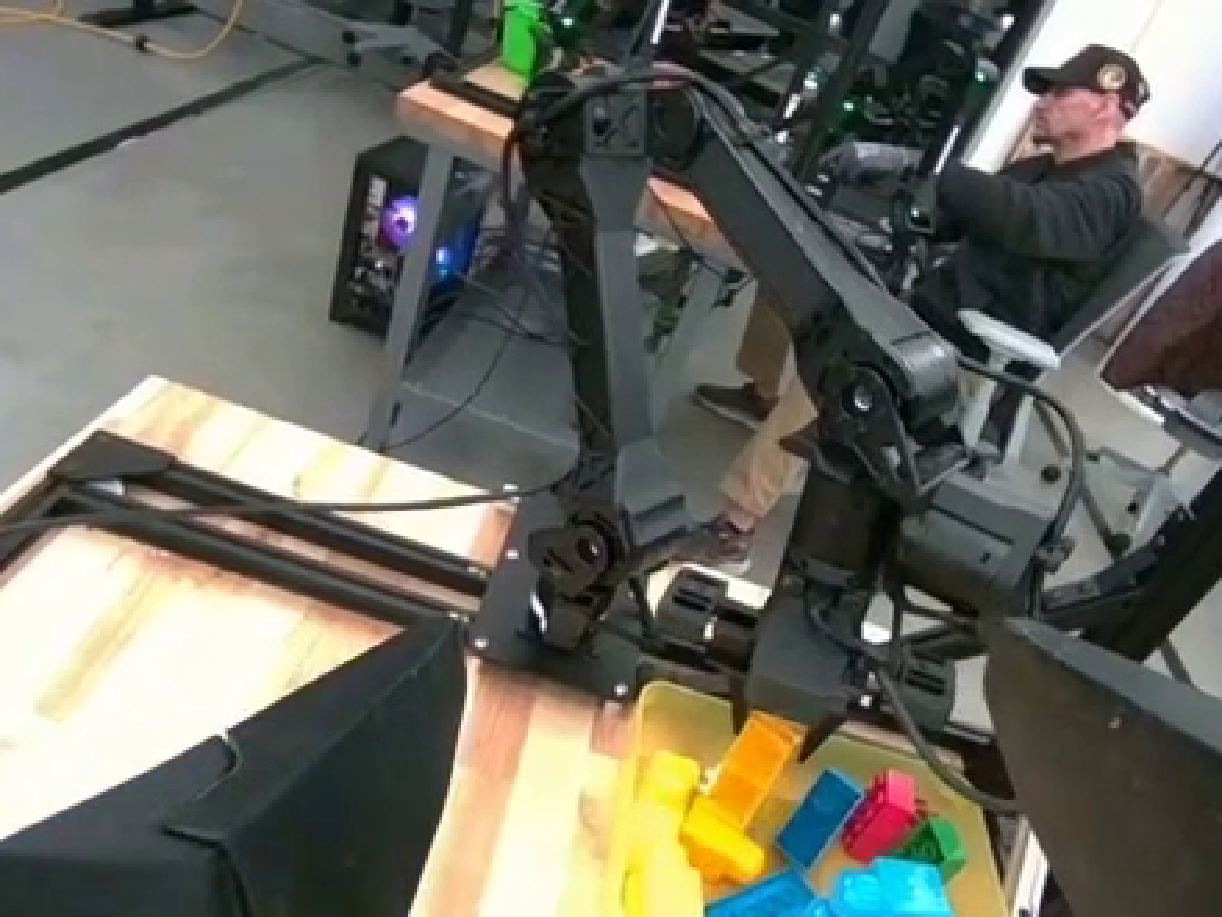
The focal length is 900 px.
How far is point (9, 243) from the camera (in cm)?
233.0
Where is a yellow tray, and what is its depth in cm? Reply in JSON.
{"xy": [684, 718], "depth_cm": 63.4}
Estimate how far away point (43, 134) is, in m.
2.844
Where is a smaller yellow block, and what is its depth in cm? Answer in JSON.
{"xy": [726, 857], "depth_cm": 56.7}
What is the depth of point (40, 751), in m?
0.499
